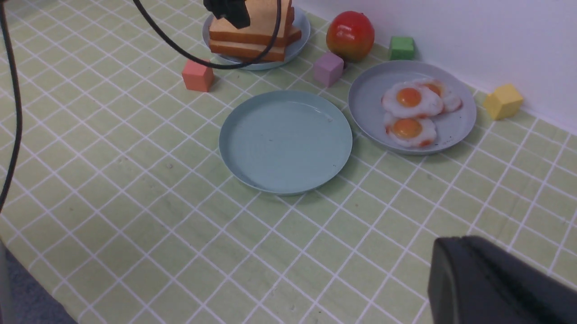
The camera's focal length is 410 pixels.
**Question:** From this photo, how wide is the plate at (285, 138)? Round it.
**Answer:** roughly 19 centimeters

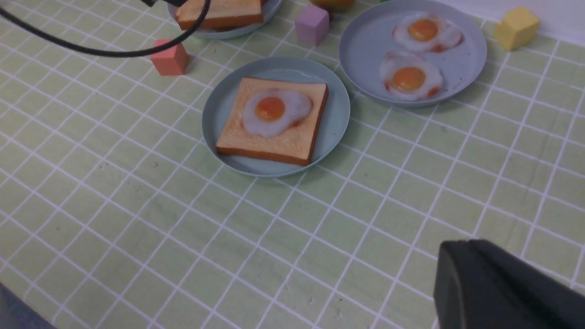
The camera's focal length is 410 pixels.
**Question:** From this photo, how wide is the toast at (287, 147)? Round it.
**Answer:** roughly 11 centimeters

